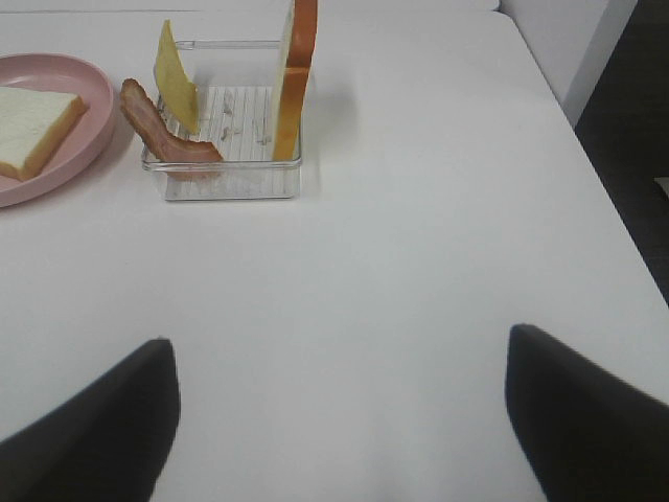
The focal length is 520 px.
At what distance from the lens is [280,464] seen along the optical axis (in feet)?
1.080

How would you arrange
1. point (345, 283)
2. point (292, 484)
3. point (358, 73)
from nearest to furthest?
point (292, 484) → point (345, 283) → point (358, 73)

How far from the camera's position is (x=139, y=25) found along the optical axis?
25.60 inches

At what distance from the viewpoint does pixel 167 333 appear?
0.386 m

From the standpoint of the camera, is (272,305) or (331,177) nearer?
(272,305)

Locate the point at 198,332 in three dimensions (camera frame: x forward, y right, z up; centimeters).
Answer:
(38.7, -10.1, -7.4)

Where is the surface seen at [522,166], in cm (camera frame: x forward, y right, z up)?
(50.9, 18.2, 6.4)

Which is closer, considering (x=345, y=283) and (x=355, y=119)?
(x=345, y=283)

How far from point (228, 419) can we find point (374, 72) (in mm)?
416

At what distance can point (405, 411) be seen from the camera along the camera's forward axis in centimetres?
35.2

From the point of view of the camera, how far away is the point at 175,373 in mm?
116

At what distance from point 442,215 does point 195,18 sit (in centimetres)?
42.2

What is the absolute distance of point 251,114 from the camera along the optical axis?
0.549 metres

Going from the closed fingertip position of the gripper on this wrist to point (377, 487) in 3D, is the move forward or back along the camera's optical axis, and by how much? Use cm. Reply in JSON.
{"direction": "forward", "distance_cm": 20.1}

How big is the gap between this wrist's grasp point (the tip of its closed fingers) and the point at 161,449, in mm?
40

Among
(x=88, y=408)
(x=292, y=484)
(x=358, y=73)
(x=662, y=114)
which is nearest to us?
(x=88, y=408)

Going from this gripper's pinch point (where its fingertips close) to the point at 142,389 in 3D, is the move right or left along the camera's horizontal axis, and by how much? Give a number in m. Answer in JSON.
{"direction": "left", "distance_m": 0.036}

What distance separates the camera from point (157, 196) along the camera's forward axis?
1.551ft

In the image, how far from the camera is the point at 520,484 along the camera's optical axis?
325mm

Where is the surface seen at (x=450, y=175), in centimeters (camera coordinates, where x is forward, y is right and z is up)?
(49.9, 11.0, 5.5)

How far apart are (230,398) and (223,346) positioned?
4.0 cm

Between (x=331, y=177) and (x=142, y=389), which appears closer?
(x=142, y=389)

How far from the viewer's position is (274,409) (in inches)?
13.83

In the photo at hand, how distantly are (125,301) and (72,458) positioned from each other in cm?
35.0

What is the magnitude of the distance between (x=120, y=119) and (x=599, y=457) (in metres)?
0.544

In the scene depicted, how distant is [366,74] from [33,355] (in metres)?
0.430

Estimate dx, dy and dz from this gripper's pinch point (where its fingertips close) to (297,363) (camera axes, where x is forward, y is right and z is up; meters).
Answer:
(0.252, -0.027, -0.062)
